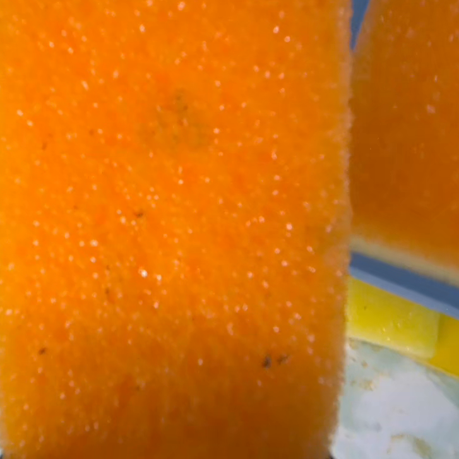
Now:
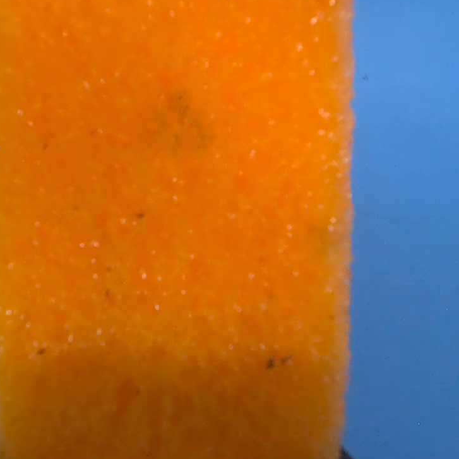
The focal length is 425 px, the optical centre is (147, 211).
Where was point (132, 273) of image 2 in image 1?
moved
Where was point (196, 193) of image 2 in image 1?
moved
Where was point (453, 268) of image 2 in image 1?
hidden
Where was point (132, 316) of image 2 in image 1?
moved
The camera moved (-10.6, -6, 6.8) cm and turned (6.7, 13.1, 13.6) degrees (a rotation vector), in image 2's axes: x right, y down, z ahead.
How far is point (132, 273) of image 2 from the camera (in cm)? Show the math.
In image 1: it moved, so can't triangulate
Estimated depth: about 7.3 cm
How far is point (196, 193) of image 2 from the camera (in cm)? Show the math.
In image 1: it moved, so can't triangulate
Estimated depth: about 7.1 cm
